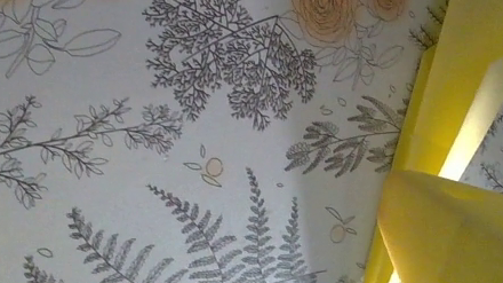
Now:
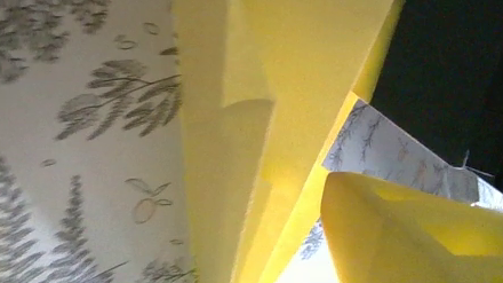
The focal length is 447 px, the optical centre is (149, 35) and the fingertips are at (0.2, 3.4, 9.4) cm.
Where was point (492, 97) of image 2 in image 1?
out of view
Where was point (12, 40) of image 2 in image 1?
[262, 104]
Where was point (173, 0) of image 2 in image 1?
[356, 83]
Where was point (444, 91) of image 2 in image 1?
out of view
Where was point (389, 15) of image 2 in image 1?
out of view
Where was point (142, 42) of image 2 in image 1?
[335, 111]
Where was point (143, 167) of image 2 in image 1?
[336, 200]
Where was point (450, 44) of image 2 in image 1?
out of view
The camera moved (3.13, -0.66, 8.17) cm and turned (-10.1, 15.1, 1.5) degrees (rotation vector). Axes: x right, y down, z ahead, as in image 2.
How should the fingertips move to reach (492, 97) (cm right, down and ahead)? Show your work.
In image 1: out of view, so can't triangulate
Depth ~ 13.3 cm
Right of the camera ~ 10.4 cm
Down from the camera ~ 1.9 cm
From the fingertips = (right, down, depth) - fingertips = (10.4, 1.9, 13.3) - (0.2, 3.4, 9.4) = (10.2, -1.5, 3.9) cm
If I closed now, would that point be between the fingertips? no
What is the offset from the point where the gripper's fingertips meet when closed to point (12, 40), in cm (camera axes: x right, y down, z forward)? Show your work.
In image 1: (262, 104)
Lens distortion: small
With the camera's turn undone = (262, 104) rotated by (10.1, -15.1, -1.5) degrees = (142, 22)
Parallax in x = 142 - 12 = 130 px
Pixels from centre = 142 - 149 = -7 px
Depth = (focal length * move right - pixels from centre * move ahead) / parallax = (447 * 3.13 - (-7) * 8.17) / 130 = (1399.11 - (-57.19)) / 130 = 1456.3 / 130 = 11.2 cm
Right of the camera = (x - centre x) * depth / focal length = (12 - 149) * 11.2 / 447 = -3.4 cm
Down from the camera = (y - centre y) * depth / focal length = (40 - 35) * 11.2 / 447 = 0.1 cm
From the fingertips = (right, down, depth) - fingertips = (-3.4, 0.1, 11.2) - (0.2, 3.4, 9.4) = (-3.6, -3.3, 1.8) cm
If I closed now, would that point be between the fingertips? no
